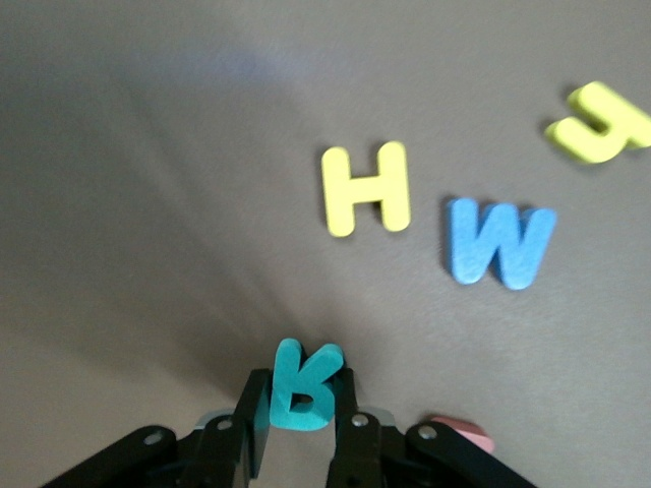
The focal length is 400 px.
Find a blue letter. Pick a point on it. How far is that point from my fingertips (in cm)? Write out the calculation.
Where the fingertips would meet: pixel (301, 388), depth ~ 16.4 cm
Blue letter: pixel (519, 243), depth ~ 14.6 cm
Ahead = object depth - fingertip depth = 14.6 - 16.4 = -1.8 cm
Right of the fingertips ~ 8.2 cm
Down from the fingertips ~ -6.1 cm
Straight-line distance = sqrt(ahead**2 + right**2 + down**2) = sqrt((-1.8)**2 + 8.2**2 + (-6.1)**2) = 10.4 cm
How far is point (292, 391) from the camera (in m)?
0.15
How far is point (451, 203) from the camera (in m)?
0.15
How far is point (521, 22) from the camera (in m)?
0.14
